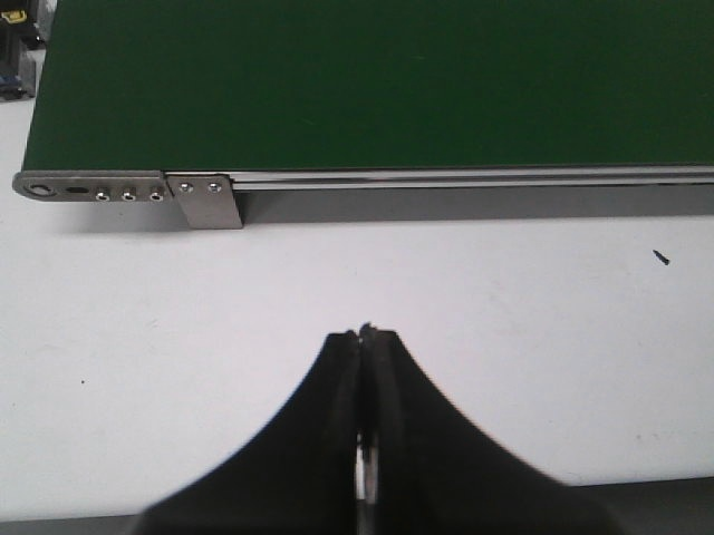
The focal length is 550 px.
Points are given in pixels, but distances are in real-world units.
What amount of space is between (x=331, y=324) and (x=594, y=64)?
230mm

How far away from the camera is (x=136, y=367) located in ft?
1.060

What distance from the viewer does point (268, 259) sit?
354 mm

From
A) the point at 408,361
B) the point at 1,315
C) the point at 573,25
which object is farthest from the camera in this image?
the point at 573,25

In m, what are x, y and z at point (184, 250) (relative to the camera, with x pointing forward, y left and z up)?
(0.353, 0.112, -0.005)

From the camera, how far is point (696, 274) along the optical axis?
0.367 meters

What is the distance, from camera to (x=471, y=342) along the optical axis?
34.0 centimetres

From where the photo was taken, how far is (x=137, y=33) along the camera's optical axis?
33.3 cm

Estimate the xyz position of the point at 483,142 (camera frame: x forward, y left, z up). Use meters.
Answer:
(0.317, -0.073, 0.058)

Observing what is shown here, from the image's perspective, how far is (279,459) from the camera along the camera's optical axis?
69 millimetres

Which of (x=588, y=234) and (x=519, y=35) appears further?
(x=588, y=234)

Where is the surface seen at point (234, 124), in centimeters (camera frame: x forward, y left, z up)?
(31.3, 7.0, 6.8)

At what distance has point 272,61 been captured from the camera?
33.1 centimetres

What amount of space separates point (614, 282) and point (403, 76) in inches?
7.55

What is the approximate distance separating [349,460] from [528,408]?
0.878 ft

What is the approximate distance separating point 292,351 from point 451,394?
98 millimetres

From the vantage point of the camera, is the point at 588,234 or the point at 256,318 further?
the point at 588,234

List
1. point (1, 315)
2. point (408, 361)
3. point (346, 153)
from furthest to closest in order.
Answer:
point (1, 315) → point (346, 153) → point (408, 361)

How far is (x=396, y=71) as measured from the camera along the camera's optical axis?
0.333m

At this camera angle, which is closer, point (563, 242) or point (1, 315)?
point (1, 315)

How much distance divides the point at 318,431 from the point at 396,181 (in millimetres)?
247

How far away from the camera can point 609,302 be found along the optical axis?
0.356 m

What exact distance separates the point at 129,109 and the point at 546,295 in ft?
0.910
